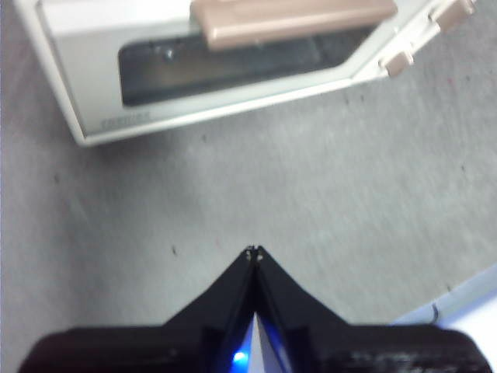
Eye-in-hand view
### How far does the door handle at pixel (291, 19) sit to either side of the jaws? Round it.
right: 2 centimeters

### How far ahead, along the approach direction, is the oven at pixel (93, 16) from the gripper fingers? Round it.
10 centimeters

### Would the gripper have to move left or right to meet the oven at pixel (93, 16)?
left

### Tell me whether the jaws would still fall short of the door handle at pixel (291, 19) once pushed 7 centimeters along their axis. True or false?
true

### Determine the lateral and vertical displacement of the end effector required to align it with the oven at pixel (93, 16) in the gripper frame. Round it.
left: 8 centimeters, then up: 9 centimeters

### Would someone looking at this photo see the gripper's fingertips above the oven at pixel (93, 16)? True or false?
false

